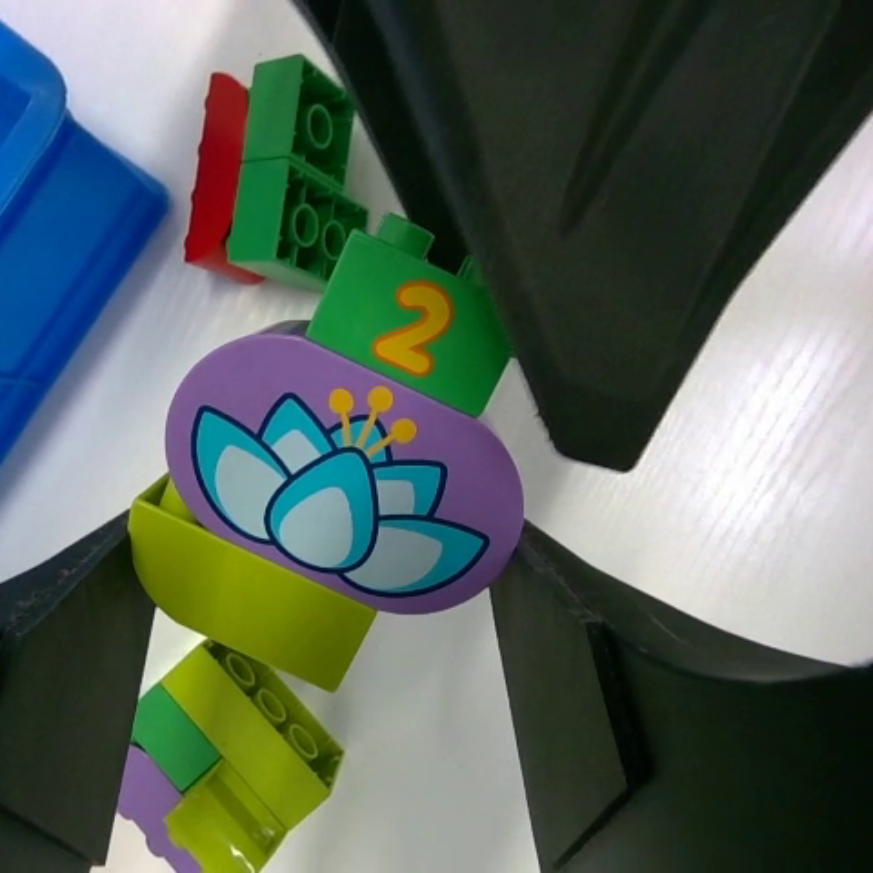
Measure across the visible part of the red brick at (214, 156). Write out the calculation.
Real size ≈ 6.2 cm
Endpoints: (210, 79), (222, 273)
Size in pixels = √((222 - 210)² + (273 - 79)²) = 194 px
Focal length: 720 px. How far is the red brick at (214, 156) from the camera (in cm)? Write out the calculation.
Depth = focal length × real size / size in pixels = 720 × 6.2 / 194 = 23.0 cm
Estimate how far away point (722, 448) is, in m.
0.235
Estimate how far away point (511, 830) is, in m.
0.244
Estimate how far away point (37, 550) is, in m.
0.268
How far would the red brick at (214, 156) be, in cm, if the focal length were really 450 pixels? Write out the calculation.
Depth = focal length × real size / size in pixels = 450 × 6.2 / 194 = 14.4 cm
